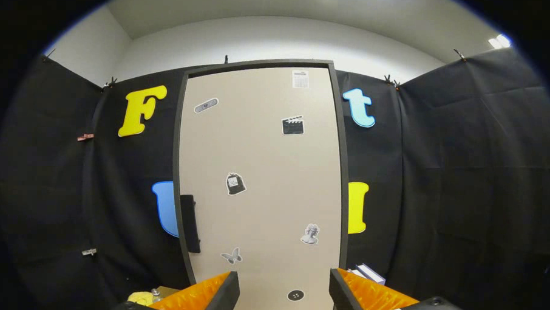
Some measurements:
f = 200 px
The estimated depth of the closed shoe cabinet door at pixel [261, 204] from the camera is 15 inches.
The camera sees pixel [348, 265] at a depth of 34 inches.
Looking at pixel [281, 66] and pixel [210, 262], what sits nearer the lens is pixel [210, 262].
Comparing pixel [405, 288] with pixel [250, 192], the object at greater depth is pixel [405, 288].
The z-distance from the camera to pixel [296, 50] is 42 inches.
